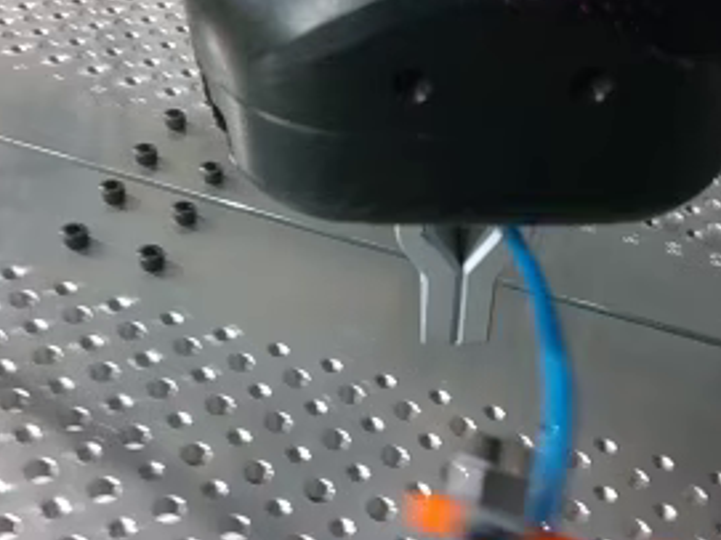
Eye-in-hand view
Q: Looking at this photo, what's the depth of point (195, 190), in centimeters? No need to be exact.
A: 35 cm.
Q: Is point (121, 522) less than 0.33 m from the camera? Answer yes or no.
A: Yes.
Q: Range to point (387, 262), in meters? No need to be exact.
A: 0.34 m.
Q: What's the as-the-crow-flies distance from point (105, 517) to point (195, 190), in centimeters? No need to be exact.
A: 16 cm.
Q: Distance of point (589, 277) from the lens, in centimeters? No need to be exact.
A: 35 cm.
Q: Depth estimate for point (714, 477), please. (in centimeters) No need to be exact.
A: 28 cm.
